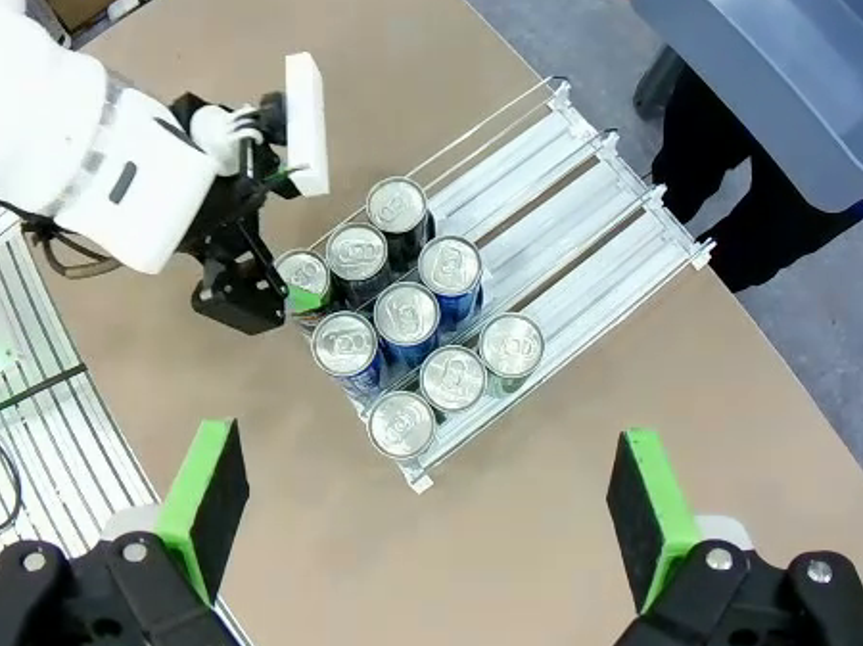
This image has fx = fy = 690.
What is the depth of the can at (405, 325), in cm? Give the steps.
Physical span ≈ 4.7 cm
Endpoints: (376, 325), (438, 325)
Span in pixels = 438 - 376 = 62 px
Depth = focal length × physical span / span in pixels = 690 × 4.7 / 62 = 52.3 cm
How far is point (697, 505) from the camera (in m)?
0.60
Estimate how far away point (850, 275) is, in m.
1.58
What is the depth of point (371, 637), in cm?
57.8
